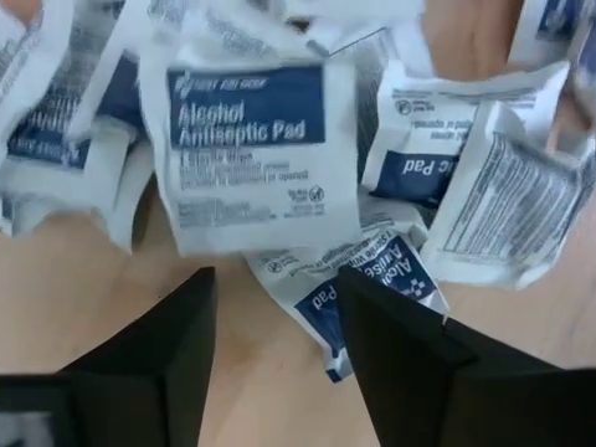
Q1. Give the fingertip-relative position of the white printed packet at column 520, row 188, gripper frame.
A1. Right: 5.8 centimeters, then up: 2.9 centimeters, then forward: 0.1 centimeters

